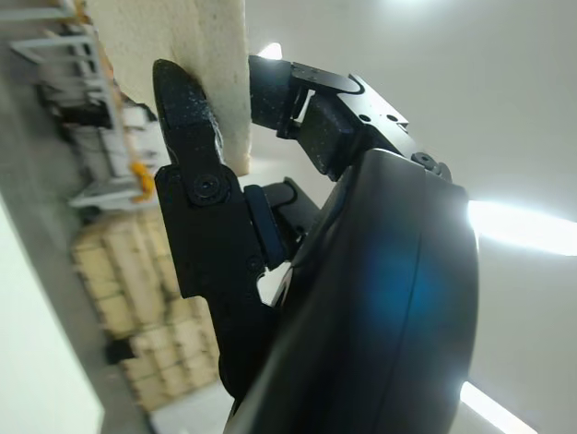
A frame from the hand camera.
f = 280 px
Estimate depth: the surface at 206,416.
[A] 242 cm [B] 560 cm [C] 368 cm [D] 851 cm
[C] 368 cm
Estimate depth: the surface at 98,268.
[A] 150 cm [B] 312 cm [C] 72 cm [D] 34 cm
[B] 312 cm
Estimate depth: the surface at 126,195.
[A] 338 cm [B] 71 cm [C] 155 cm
[A] 338 cm
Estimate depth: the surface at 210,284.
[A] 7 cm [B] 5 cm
[A] 7 cm
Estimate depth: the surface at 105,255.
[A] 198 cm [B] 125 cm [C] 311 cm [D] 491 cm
[C] 311 cm
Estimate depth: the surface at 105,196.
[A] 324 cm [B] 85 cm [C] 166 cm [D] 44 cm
[A] 324 cm
